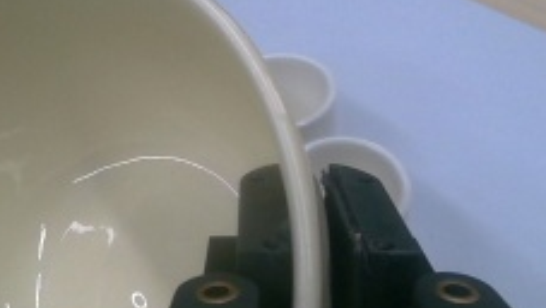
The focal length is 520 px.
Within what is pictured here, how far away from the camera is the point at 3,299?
0.400ft

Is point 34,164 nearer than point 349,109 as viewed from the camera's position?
Yes

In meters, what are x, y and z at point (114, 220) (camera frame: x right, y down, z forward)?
(-0.040, 0.016, 0.129)

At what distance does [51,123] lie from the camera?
11.7 centimetres

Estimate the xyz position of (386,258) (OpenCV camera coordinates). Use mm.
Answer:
(15, 14, 71)

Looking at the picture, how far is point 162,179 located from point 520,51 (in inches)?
13.57

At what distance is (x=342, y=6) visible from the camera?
44.8cm

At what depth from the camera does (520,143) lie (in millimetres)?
335

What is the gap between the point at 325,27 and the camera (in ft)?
1.42

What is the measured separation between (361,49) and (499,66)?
9.9 cm

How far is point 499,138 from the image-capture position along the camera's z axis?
0.34 metres

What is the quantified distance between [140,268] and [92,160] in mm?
29

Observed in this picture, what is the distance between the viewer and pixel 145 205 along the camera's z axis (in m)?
0.13

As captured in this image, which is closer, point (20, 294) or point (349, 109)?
point (20, 294)

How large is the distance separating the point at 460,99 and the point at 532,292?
14.3cm

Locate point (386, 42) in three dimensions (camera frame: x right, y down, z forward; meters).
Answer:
(0.087, -0.087, 0.412)

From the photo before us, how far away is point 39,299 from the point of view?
0.12 meters

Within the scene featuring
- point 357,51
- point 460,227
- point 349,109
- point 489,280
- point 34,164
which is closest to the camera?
point 34,164

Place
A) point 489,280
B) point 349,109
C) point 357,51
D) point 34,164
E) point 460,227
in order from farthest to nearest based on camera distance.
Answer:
point 357,51
point 349,109
point 460,227
point 489,280
point 34,164

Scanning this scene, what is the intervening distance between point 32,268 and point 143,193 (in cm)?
3.3

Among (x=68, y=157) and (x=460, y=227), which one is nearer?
(x=68, y=157)

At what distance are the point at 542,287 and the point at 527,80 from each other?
0.517ft

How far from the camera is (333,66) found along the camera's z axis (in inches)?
15.79
